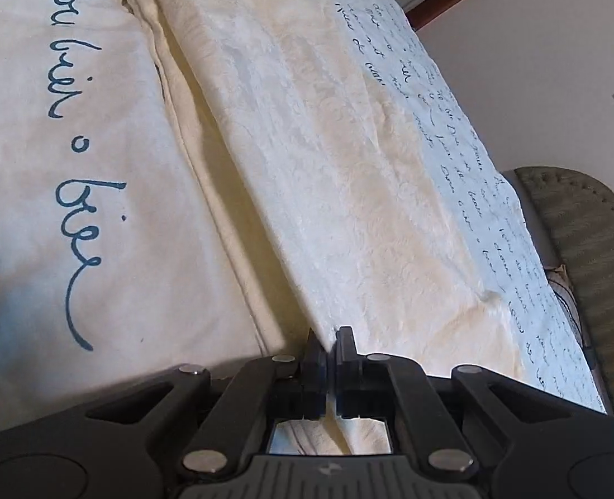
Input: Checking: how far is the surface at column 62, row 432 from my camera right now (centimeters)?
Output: 6.2 centimeters
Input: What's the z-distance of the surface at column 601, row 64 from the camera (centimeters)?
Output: 108.7 centimeters
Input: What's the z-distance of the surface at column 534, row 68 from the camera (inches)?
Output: 48.7 inches
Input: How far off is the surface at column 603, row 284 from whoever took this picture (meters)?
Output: 1.128 meters
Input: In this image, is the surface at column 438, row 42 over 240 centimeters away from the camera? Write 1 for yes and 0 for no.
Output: 0
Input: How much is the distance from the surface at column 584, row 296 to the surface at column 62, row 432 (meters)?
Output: 1.474 meters
